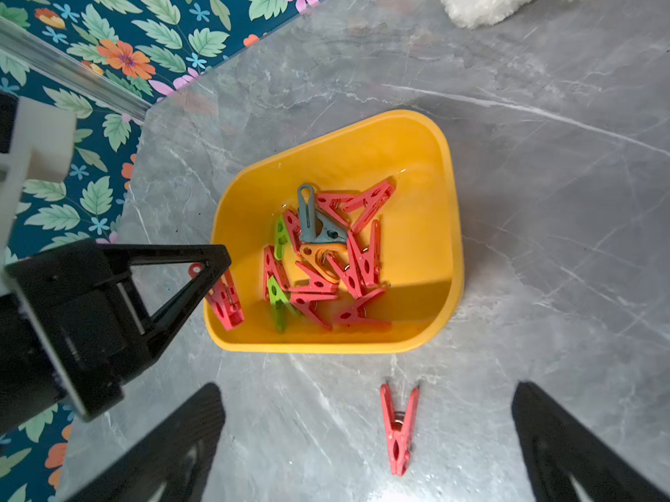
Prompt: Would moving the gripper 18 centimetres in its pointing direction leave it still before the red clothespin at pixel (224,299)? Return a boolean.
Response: False

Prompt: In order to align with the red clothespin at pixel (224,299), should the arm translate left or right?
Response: left

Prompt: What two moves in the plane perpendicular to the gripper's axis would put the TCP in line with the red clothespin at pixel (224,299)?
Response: Left 10.6 centimetres, down 6.0 centimetres

